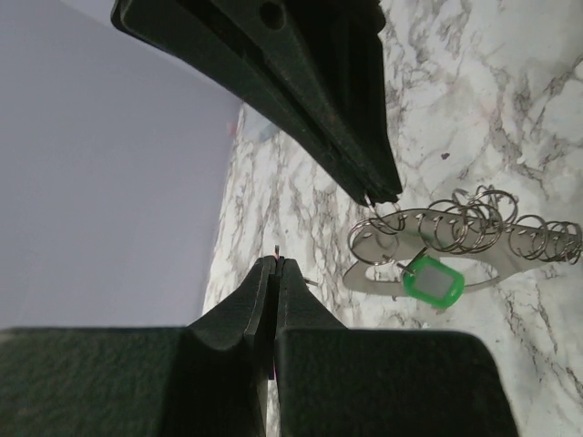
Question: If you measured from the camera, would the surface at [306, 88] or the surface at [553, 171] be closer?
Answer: the surface at [306, 88]

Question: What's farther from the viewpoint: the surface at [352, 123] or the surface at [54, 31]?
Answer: the surface at [54, 31]

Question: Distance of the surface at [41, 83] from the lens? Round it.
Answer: 27 inches

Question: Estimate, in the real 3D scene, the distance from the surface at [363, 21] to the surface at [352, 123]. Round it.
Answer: 2 inches

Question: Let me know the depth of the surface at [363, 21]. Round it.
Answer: 6 inches

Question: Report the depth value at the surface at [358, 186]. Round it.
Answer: 6 inches

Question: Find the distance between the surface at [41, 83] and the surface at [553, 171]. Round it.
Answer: 33 inches

